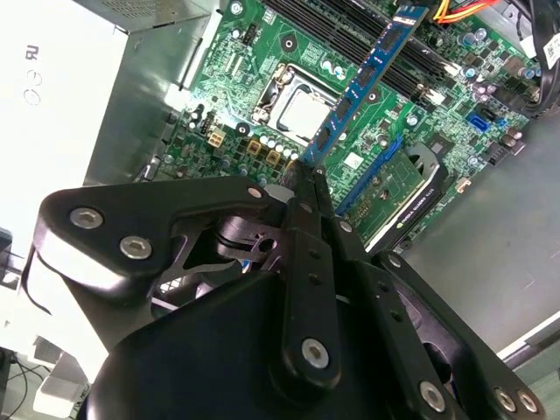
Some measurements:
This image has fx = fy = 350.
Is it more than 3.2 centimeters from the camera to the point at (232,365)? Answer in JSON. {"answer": true}
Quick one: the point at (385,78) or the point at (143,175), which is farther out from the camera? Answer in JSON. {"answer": "point at (143,175)"}
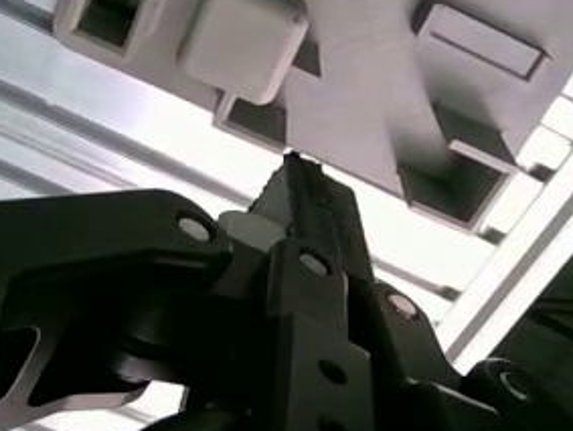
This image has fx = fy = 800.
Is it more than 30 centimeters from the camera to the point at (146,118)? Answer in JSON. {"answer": true}
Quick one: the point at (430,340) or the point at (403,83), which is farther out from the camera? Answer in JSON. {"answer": "point at (403,83)"}
